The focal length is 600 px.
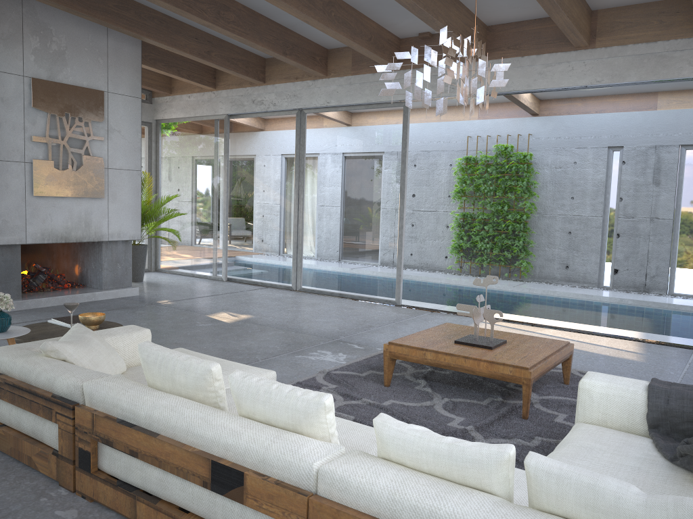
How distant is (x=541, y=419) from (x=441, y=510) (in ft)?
7.97

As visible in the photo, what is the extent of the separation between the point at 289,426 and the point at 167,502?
2.16ft

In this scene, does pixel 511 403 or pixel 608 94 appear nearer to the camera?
pixel 511 403

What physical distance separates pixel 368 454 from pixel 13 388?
6.59 ft

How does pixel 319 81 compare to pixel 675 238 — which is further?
pixel 675 238

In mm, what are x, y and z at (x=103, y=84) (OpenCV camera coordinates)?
(-3083, -2217, 7605)

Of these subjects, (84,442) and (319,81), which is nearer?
(84,442)

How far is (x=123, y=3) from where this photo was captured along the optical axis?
707 cm

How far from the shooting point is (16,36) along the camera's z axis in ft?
22.0

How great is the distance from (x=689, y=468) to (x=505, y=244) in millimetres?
9116

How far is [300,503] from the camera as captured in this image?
1.97 m

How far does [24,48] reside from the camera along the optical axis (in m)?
6.78

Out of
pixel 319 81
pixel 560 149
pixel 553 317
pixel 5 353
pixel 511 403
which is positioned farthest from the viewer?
pixel 560 149

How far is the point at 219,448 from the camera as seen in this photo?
2222 millimetres

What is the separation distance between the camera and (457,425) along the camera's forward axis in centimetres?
375

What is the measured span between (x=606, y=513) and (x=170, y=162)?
10076 mm

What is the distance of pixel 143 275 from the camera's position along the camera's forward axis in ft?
31.5

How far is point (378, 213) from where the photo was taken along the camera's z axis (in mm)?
8299

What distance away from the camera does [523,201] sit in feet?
36.3

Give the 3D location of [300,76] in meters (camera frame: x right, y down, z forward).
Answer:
(-0.67, -2.66, 8.73)

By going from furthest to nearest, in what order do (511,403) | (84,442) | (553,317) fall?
(553,317) → (511,403) → (84,442)

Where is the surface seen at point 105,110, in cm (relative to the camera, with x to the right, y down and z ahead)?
(-308, -190, 766)

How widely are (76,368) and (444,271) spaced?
9953mm
